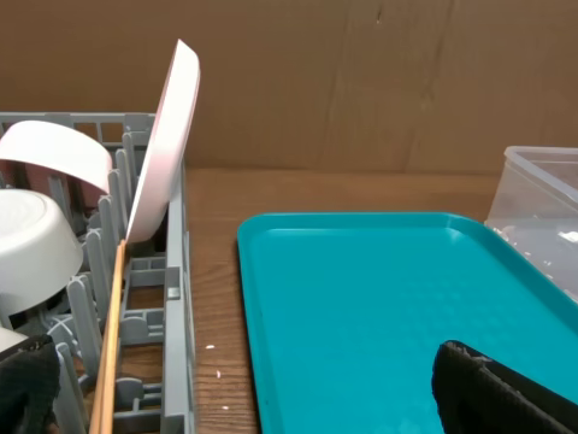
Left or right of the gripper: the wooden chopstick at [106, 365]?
Looks like left.

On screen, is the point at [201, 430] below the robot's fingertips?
Yes.

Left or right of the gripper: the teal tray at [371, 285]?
Looks like right.

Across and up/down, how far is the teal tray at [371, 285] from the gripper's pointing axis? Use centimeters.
The in-plane displacement from the gripper axis to the teal tray at [371, 285] amounts to 12.2 centimeters right and 15.8 centimeters down.

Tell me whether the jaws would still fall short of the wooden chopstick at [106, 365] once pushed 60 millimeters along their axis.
yes

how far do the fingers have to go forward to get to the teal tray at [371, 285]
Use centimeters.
Estimated 24.8 centimeters.

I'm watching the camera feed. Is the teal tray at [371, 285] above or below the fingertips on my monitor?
The teal tray at [371, 285] appears above the fingertips in the picture.

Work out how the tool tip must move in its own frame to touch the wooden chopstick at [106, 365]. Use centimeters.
Shift 8.6 centimeters left, 11.4 centimeters down and 10.3 centimeters forward.

